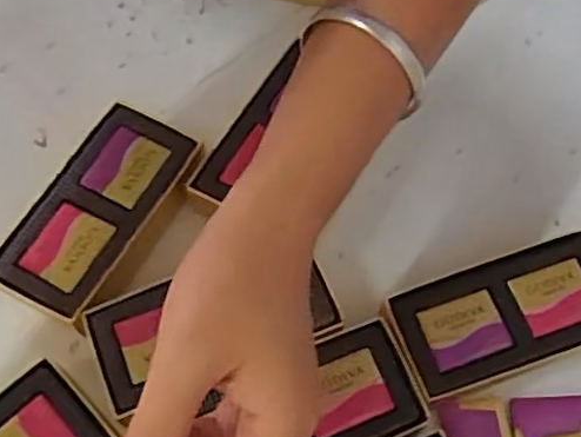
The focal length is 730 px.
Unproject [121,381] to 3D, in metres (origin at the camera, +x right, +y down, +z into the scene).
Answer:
(-0.078, 0.075, 0.347)

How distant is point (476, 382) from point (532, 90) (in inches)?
7.93

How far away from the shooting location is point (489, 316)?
0.353 metres

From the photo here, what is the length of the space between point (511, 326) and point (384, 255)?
0.084 m

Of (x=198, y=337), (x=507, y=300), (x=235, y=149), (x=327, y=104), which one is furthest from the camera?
(x=235, y=149)

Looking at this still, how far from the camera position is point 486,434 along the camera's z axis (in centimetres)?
35.7

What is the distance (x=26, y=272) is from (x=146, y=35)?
0.569 ft

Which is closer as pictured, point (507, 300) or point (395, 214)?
point (507, 300)

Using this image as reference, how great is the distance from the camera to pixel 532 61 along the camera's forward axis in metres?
0.458

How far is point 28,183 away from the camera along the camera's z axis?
0.423 meters

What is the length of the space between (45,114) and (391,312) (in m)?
0.236

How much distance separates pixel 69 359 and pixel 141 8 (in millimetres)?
223

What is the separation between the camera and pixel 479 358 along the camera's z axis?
1.133 ft

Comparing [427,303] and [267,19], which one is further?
[267,19]

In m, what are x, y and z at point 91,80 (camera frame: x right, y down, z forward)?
(-0.119, -0.082, 0.447)

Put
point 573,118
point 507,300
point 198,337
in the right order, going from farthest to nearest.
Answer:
point 573,118, point 507,300, point 198,337

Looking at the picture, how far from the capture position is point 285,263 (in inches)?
9.86

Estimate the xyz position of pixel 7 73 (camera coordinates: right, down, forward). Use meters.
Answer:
(-0.168, -0.086, 0.450)

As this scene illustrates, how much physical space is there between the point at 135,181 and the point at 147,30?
0.127 meters

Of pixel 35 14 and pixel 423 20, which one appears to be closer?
pixel 423 20

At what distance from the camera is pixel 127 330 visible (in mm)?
354

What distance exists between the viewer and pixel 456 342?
1.145ft

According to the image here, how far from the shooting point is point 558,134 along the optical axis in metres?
0.437
